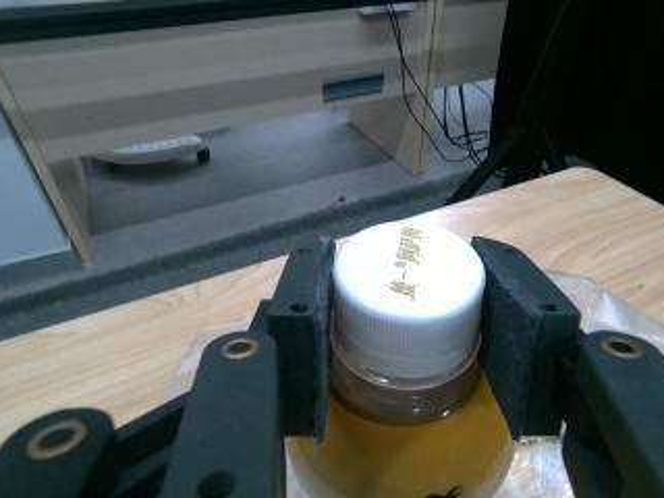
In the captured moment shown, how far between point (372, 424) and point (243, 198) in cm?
158.2

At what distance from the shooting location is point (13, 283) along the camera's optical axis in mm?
1308

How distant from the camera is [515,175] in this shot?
1442 mm

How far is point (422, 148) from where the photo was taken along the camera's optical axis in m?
1.65

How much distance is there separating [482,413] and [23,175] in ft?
4.42

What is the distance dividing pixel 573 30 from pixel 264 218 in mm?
1067

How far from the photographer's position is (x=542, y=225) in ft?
1.50

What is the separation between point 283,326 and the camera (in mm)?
71

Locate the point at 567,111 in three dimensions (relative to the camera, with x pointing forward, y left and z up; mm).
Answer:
(1364, -737, 431)

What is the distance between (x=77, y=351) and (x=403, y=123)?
1.51 meters

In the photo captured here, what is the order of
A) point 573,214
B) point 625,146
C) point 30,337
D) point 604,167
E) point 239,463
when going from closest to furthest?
point 239,463 < point 30,337 < point 573,214 < point 625,146 < point 604,167

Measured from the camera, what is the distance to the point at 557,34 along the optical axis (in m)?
1.18

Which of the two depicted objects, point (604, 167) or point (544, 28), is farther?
point (604, 167)

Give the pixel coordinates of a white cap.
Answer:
(407, 291)

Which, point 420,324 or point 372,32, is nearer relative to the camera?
point 420,324

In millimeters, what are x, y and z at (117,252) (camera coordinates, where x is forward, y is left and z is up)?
(1403, 651, -10)

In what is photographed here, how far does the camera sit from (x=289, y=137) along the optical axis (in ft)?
6.49

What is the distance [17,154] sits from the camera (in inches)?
44.05
